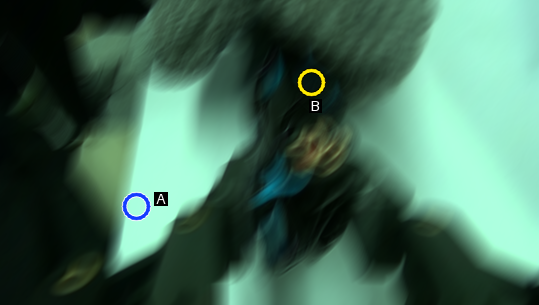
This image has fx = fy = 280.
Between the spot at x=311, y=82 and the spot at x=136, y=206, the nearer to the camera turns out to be the spot at x=311, y=82.
